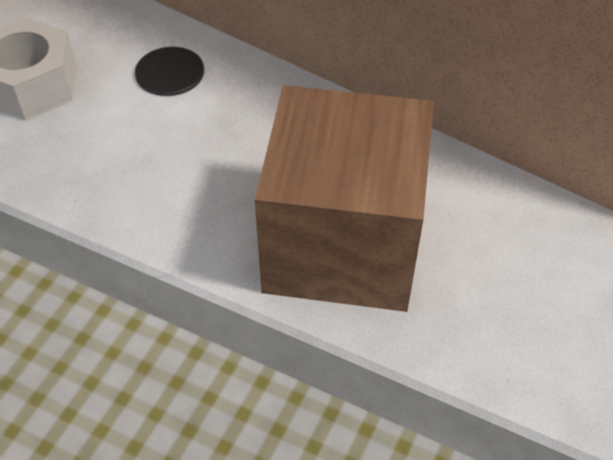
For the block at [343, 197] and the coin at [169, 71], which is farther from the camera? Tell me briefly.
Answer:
I'd go with the coin.
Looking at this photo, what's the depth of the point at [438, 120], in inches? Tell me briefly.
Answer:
11.9 inches, roughly.
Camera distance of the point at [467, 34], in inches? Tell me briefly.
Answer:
10.6 inches.
